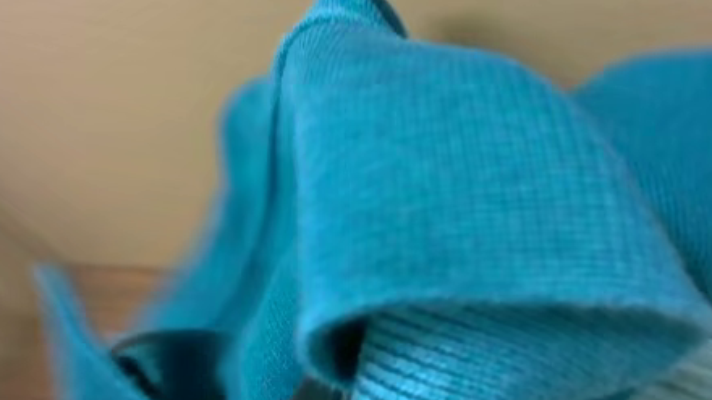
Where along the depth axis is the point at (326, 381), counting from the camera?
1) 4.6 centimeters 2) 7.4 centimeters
2
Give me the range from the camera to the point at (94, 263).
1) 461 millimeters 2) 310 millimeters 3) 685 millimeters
1
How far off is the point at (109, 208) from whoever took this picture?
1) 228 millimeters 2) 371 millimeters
2
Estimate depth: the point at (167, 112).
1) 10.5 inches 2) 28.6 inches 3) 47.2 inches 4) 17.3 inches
1
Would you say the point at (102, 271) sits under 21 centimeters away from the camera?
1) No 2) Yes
1
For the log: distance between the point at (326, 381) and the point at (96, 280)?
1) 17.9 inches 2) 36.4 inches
1
